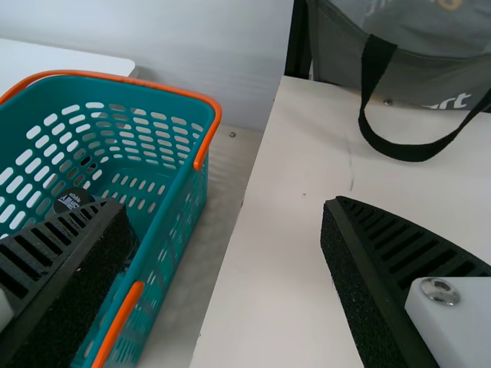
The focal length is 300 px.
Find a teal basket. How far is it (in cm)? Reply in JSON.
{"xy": [115, 86], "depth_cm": 42.4}
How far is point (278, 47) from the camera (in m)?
0.65
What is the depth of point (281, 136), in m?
0.42
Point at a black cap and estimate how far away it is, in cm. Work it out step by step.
Location: (73, 199)
Opposite edges: (53, 204), (87, 192)
Size in the image = sqrt((87 - 53)**2 + (204 - 192)**2) = 36 px
Actual size ~ 3.8 cm
Distance from the camera = focal length * actual size / size in the image = 300 * 3.8 / 36 = 31.7 cm
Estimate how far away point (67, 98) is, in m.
0.43
